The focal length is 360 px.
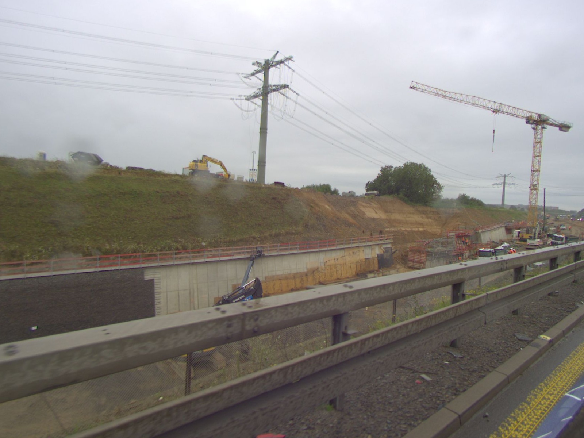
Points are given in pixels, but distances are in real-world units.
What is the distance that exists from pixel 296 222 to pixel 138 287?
2885 cm

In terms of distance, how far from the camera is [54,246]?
35338 millimetres

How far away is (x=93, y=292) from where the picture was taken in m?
33.8

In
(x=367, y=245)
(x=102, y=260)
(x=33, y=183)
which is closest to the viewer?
(x=102, y=260)

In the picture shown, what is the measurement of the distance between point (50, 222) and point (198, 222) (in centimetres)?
1690

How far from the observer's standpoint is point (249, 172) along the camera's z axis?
73.1m

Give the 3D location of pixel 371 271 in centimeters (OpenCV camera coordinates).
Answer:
(1325, 837, 6044)

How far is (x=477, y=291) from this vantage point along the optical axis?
23148mm

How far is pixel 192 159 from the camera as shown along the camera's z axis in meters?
63.5

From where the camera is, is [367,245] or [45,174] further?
[367,245]

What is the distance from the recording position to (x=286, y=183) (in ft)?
231

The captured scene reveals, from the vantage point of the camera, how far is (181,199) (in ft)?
168

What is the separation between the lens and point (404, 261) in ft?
257

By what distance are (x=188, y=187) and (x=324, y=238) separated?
2272cm

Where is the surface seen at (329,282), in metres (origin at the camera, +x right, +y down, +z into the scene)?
(5.44, 8.87, 53.00)

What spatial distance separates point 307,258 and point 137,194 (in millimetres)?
24736

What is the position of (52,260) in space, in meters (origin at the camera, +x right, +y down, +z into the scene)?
(-21.20, 3.51, 31.73)

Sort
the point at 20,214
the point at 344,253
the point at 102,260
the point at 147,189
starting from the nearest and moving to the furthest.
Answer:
the point at 102,260, the point at 20,214, the point at 147,189, the point at 344,253

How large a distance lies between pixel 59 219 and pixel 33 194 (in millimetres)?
5149

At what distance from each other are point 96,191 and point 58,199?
4.46 m

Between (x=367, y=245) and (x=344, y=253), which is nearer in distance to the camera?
(x=344, y=253)

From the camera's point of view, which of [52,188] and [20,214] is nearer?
[20,214]

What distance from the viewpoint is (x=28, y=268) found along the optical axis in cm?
3295
